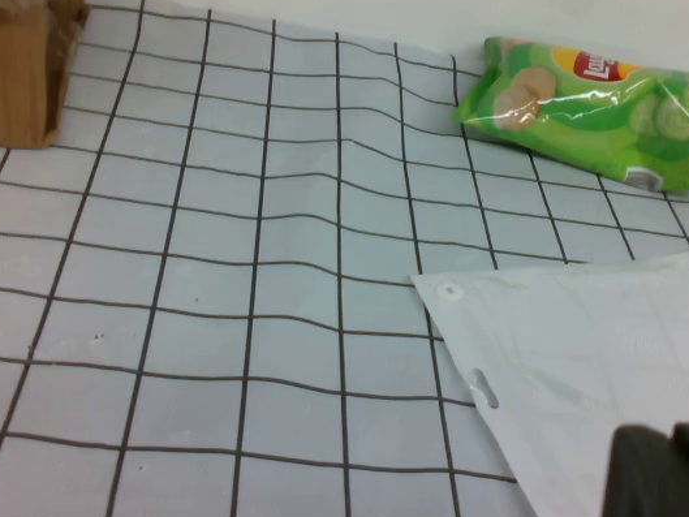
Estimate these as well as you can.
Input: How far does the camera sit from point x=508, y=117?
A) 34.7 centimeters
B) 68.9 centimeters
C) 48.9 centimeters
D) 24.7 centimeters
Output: C
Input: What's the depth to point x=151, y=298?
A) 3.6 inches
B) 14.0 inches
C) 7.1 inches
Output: B
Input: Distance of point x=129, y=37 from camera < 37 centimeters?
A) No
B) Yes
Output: A
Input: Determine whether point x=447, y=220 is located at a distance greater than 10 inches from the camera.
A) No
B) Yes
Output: B
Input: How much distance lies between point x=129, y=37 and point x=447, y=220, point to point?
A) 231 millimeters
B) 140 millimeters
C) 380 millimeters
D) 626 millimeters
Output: A
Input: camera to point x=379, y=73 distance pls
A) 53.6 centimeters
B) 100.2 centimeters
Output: A
